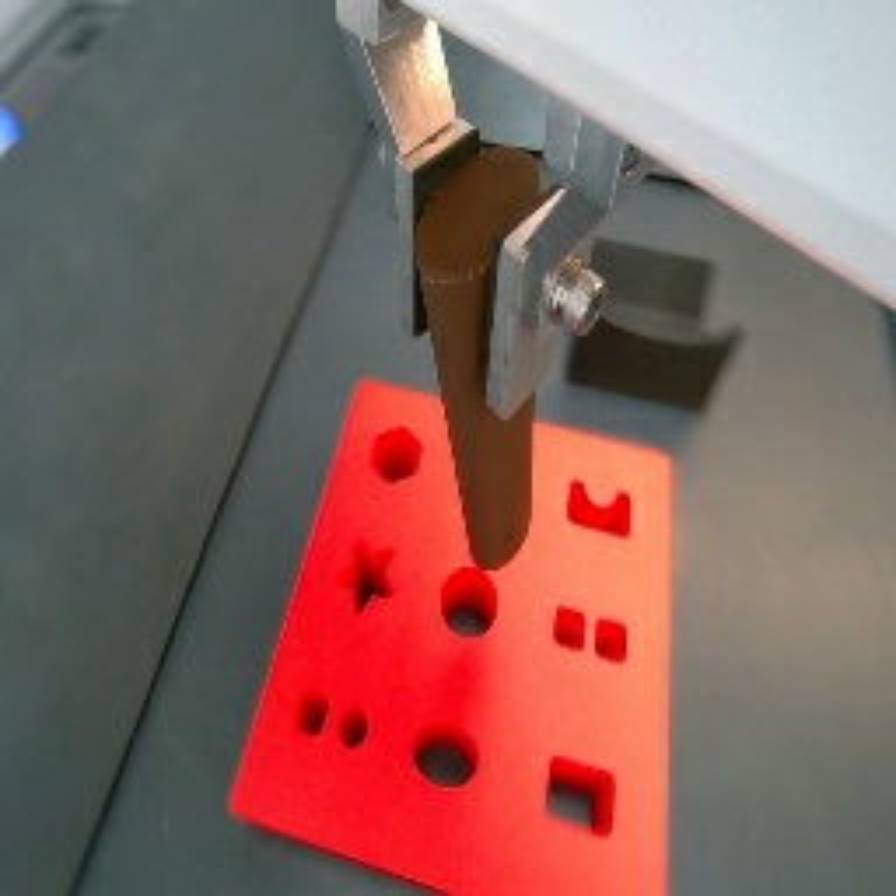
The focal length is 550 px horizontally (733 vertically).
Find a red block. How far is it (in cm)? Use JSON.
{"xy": [428, 715], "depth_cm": 31.1}
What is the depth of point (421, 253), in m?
0.12
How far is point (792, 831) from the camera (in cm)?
32.8
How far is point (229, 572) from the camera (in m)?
0.40
